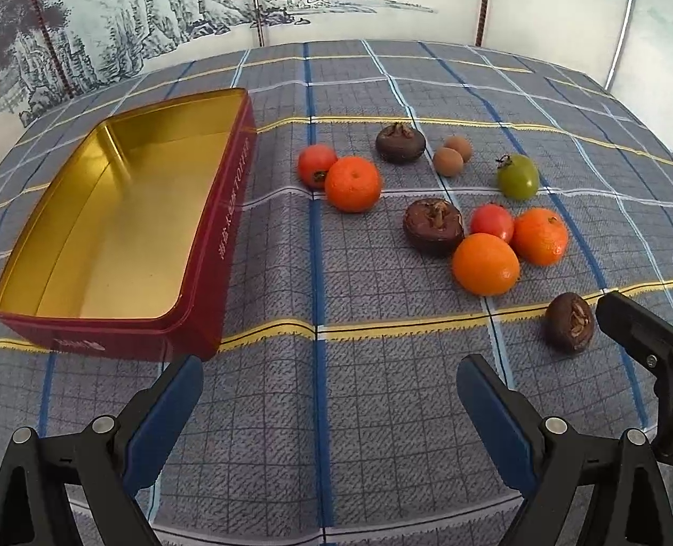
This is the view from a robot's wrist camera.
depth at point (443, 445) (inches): 6
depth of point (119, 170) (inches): 11
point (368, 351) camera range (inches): 7
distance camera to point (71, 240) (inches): 9
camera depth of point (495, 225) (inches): 7
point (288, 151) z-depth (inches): 10
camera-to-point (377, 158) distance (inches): 10
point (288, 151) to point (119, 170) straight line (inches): 7
